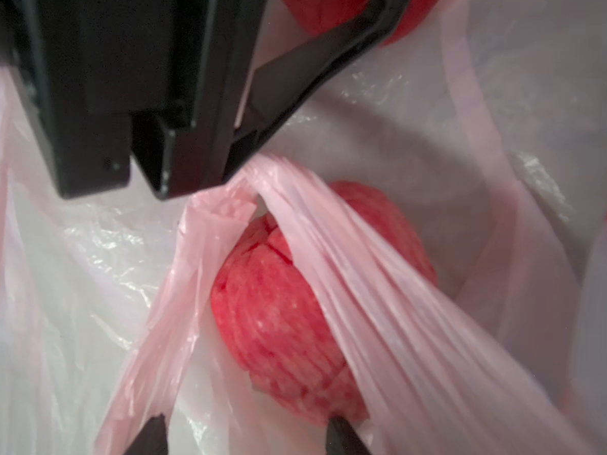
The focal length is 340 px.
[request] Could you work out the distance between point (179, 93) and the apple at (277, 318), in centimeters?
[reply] Approx. 7.1 cm.
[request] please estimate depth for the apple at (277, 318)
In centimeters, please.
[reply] Approx. 11.0 cm.
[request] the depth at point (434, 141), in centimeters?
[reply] Approx. 14.3 cm.
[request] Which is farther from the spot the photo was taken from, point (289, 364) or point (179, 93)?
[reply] Point (289, 364).
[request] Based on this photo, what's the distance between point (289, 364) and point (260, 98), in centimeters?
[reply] Approx. 7.7 cm.
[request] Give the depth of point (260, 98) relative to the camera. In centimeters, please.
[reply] Approx. 9.3 cm.
